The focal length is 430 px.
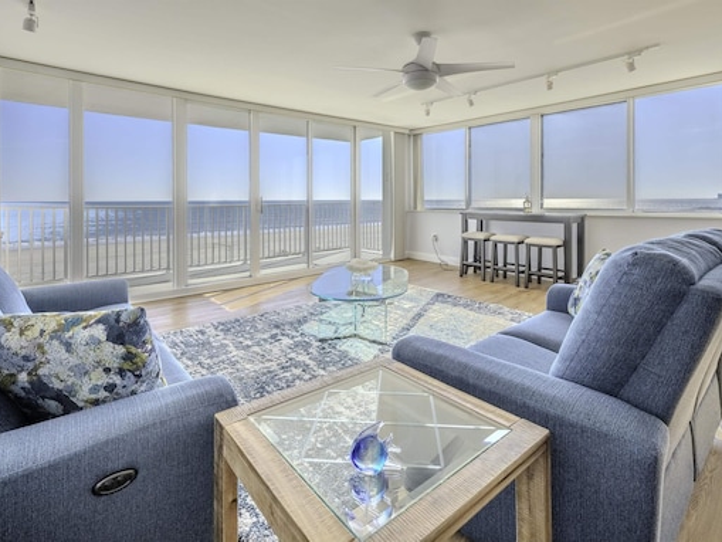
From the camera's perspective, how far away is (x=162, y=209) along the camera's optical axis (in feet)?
16.8

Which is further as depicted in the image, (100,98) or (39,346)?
(100,98)

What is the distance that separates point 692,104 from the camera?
14.9 ft

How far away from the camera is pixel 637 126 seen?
4.95 metres

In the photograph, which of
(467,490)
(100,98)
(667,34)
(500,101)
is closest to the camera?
(467,490)

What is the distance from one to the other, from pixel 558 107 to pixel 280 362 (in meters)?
4.90

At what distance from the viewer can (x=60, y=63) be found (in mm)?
3860

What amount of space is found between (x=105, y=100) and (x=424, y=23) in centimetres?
340

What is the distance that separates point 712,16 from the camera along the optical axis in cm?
290

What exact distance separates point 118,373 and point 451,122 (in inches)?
259

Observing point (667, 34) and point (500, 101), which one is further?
point (500, 101)

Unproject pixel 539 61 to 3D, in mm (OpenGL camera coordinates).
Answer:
(1611, 1886, -3845)

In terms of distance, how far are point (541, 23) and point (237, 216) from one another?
162 inches

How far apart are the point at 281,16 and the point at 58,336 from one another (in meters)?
2.67

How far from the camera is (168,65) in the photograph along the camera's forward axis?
12.9 feet

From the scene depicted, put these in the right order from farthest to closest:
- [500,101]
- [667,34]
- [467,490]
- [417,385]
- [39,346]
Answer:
[500,101] → [667,34] → [417,385] → [39,346] → [467,490]

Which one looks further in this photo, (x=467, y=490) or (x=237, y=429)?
(x=237, y=429)

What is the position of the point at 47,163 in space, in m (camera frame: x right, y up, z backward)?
(-3.04, 1.04, -4.14)

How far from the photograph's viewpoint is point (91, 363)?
1.03 metres

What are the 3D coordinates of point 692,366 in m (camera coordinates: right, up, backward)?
(0.79, -0.23, -1.01)

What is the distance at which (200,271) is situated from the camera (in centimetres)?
575

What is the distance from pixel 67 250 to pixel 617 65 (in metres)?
5.67

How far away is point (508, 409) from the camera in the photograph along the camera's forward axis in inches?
46.0
